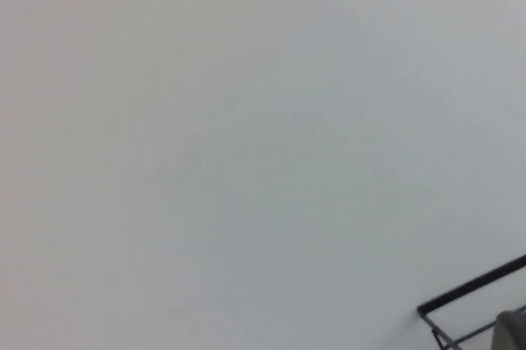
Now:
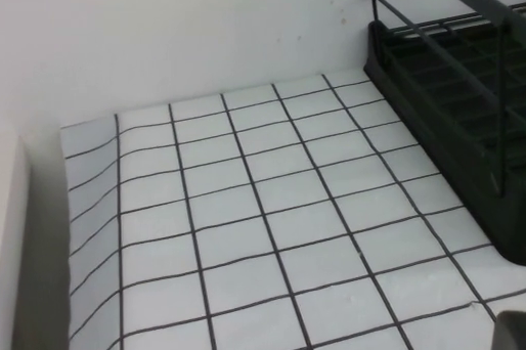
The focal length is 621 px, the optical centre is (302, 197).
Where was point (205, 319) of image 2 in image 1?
out of view
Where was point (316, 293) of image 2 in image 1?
out of view
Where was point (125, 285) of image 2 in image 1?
out of view
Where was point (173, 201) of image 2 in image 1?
out of view
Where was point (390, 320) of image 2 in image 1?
out of view
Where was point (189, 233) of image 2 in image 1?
out of view
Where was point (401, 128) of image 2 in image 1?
out of view
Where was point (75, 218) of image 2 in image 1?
out of view
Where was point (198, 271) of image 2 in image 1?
out of view
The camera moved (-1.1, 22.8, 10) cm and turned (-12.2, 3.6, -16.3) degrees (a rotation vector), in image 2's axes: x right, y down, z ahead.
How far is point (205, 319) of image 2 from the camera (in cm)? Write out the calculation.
Same point in image 1: out of view, so can't triangulate
Estimated depth ≈ 38.4 cm
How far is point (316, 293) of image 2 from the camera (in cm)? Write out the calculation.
Same point in image 1: out of view, so can't triangulate
Estimated depth ≈ 39.4 cm
